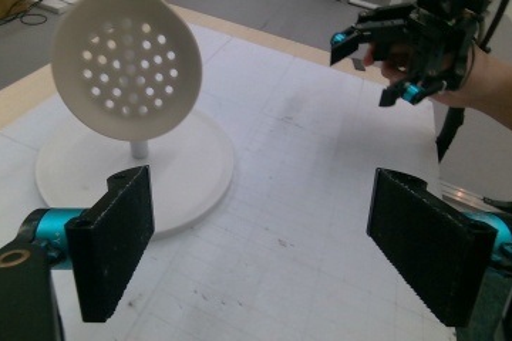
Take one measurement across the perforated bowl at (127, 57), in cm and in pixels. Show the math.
Actual size: about 10.6 cm
Edge pixels: (53, 70), (201, 70)
Apparent size = 201 - 53 = 148 px
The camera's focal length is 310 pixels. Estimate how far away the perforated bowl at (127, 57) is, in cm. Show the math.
Depth = focal length * actual size / apparent size = 310 * 10.6 / 148 = 22.2 cm
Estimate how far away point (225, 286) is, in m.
0.27
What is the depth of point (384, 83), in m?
0.57
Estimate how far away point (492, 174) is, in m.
1.46
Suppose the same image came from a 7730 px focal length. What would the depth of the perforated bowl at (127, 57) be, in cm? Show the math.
Depth = focal length * actual size / apparent size = 7730 * 10.6 / 148 = 553.6 cm
